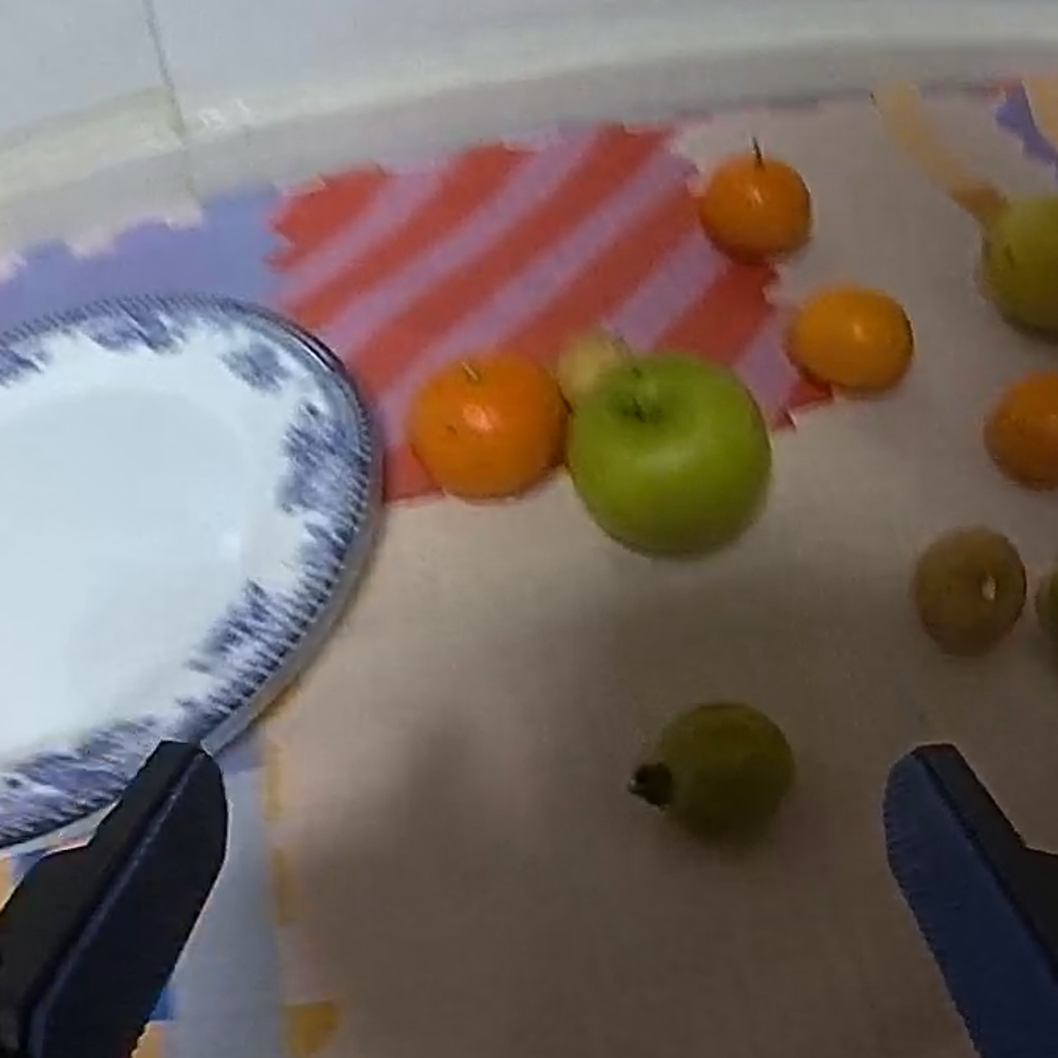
Operator: Can you tell me whether the yellow-green fruit at (1052, 260) or the green apple at (666, 445) is closer to the camera? Return JSON.
Robot: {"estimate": "green apple"}
Operator: Ignore everything else; how wide is the green apple at (666, 445) (centimetres)? Return JSON.
Robot: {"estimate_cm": 4.8}
Operator: I want to know how far the blue-rimmed white plate is from the camera. I need it in centimetres. Return JSON.
Robot: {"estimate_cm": 26.0}
